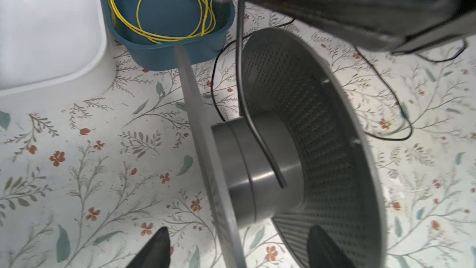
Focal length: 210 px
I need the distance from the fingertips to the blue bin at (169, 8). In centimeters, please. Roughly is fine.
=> Close to 37 cm.
